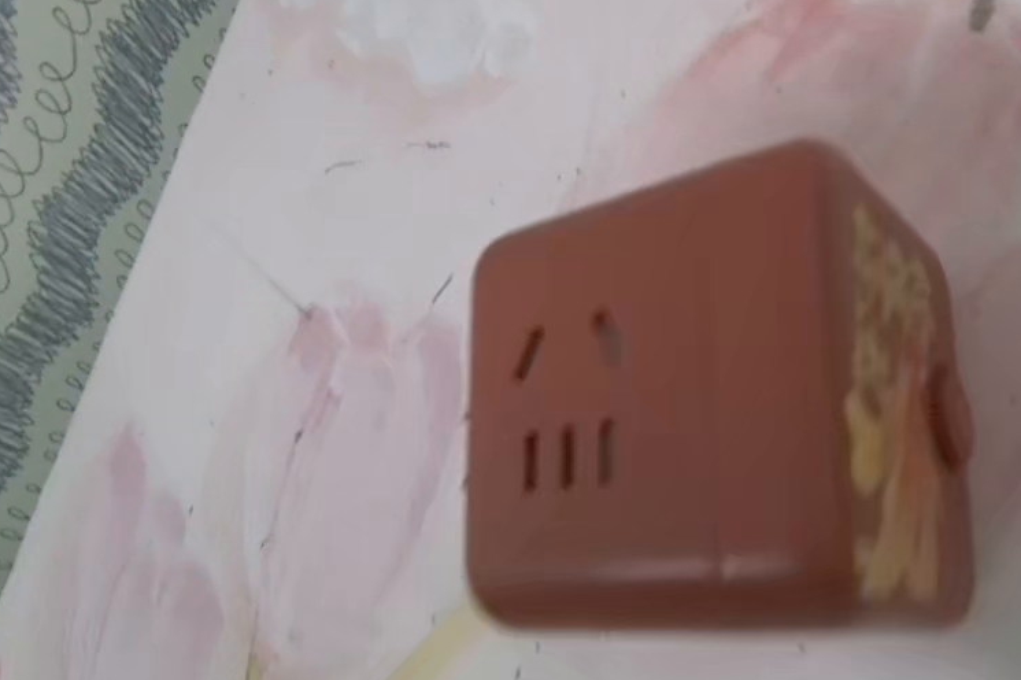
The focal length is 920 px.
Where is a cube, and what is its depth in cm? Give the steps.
Location: (695, 398)
Endpoints: (719, 162), (719, 629)
Size in the image = 629 − 162 = 467 px
True size ≈ 5.4 cm
Distance from the camera = focal length × true size / size in the image = 920 × 5.4 / 467 = 10.6 cm
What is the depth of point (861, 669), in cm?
15.2
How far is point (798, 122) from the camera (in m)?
0.176
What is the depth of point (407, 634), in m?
0.221
